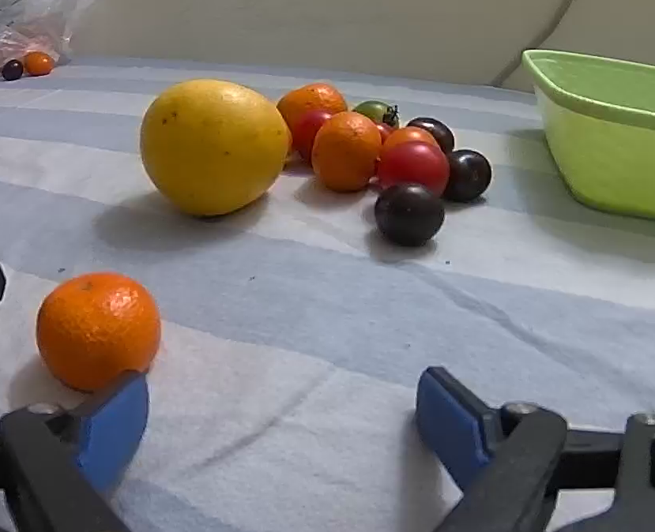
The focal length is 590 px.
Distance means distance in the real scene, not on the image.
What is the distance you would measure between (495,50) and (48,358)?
50.1 cm

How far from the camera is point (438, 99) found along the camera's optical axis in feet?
1.497

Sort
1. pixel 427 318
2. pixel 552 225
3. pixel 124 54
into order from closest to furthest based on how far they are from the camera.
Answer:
pixel 427 318 → pixel 552 225 → pixel 124 54

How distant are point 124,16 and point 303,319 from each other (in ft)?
1.880

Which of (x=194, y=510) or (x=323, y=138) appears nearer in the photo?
(x=194, y=510)

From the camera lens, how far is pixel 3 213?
263 millimetres

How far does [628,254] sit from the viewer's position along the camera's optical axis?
0.757ft

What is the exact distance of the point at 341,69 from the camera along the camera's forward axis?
0.584 m

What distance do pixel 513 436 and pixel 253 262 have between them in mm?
153

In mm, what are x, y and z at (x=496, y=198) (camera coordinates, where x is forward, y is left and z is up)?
(276, -82, 32)

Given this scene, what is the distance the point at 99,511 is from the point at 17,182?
0.283m

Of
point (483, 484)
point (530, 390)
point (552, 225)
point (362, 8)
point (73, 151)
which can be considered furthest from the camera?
point (362, 8)

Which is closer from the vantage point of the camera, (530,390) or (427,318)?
(530,390)

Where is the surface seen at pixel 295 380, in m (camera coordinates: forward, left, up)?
(0.171, 0.009, -0.034)

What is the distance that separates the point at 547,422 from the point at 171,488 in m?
0.093

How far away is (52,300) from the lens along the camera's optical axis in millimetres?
162

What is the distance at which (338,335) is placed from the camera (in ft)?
0.621

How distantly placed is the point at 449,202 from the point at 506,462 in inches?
7.96

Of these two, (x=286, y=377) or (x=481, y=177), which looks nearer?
(x=286, y=377)

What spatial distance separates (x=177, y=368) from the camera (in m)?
0.175

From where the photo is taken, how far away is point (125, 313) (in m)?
0.162

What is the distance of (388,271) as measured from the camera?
22.1 centimetres

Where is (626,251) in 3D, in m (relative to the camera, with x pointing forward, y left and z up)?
(0.234, -0.131, 0.005)
